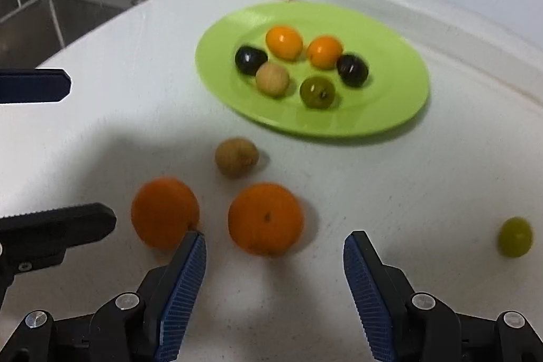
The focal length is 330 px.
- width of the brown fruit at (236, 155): 1 in.
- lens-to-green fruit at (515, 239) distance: 7 in.
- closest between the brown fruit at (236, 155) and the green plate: The brown fruit.
